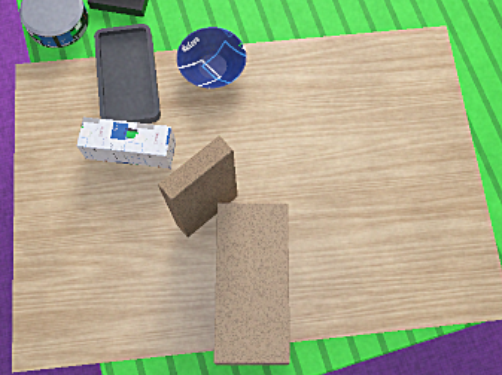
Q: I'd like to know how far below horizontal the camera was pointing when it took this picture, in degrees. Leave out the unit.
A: 69
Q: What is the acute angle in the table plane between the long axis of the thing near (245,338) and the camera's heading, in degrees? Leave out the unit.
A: 2
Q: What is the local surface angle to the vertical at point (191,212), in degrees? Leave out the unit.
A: 0
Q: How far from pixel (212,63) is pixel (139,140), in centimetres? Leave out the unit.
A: 16
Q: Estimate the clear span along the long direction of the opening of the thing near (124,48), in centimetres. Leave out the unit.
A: 13
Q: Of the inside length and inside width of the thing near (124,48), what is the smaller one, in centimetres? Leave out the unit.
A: 6
